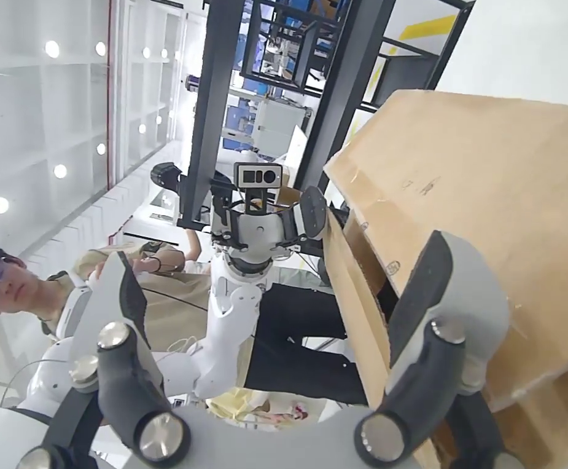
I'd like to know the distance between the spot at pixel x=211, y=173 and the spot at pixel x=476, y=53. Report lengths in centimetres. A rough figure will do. 72 cm.
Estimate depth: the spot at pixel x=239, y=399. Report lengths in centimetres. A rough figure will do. 121 cm.
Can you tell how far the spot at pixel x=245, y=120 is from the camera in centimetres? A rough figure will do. 339 cm.
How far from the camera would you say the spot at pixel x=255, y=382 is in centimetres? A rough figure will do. 78 cm.
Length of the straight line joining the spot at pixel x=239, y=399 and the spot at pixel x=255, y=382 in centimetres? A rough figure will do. 52 cm.
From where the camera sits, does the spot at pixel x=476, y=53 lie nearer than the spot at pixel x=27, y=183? Yes.
